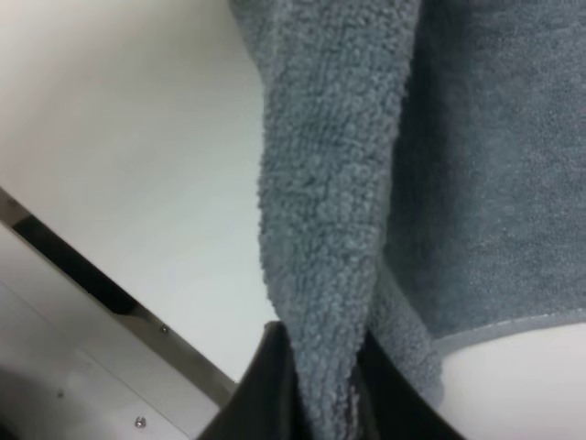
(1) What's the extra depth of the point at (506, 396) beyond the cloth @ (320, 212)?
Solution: about 16.8 centimetres
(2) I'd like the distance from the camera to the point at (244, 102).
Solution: about 25.1 centimetres
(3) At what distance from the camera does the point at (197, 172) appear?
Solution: about 25.7 centimetres
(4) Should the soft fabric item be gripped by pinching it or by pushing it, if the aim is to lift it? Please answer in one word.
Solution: Pinching
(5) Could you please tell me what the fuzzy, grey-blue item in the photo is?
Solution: A towel or cloth
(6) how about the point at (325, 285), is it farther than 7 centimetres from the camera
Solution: yes
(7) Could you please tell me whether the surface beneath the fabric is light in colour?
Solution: Yes, the surface beneath the fabric is a pale, whitish colour.
